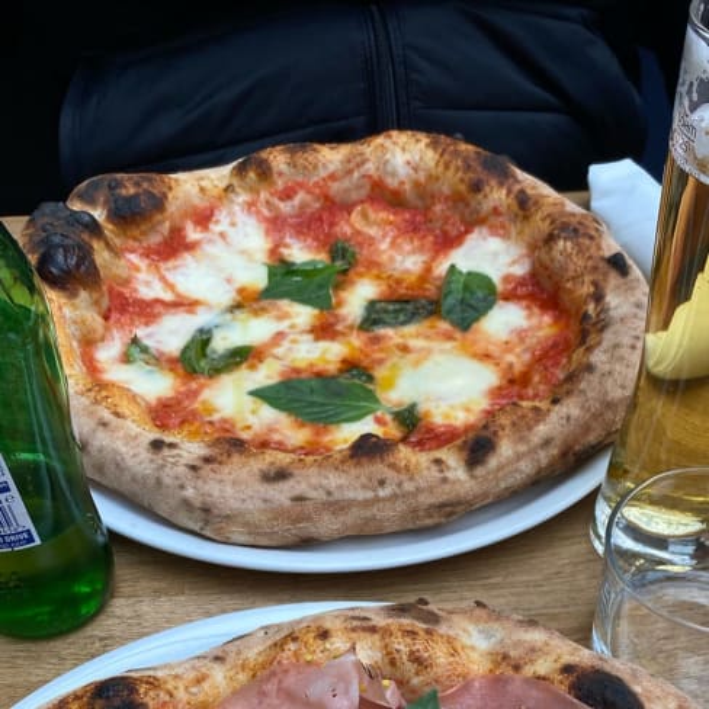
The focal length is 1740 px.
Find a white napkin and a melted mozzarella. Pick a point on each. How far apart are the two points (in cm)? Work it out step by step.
White napkin: pixel (626, 207), depth ≈ 94.0 cm
Melted mozzarella: pixel (439, 385), depth ≈ 84.9 cm
Gap in the image plane ≈ 14.2 cm
Depth gap = 94.0 - 84.9 = 9.1 cm
Distance = sqrt(gap in the image plane^2 + depth gap^2) = sqrt(14.2^2 + 9.1^2) = 16.9 cm
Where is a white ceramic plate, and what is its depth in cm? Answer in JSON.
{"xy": [363, 547], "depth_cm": 76.1}
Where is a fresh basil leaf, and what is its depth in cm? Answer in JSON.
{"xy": [321, 398], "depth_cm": 82.7}
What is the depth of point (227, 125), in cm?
110.7
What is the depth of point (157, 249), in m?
0.956
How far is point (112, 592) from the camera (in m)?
0.761
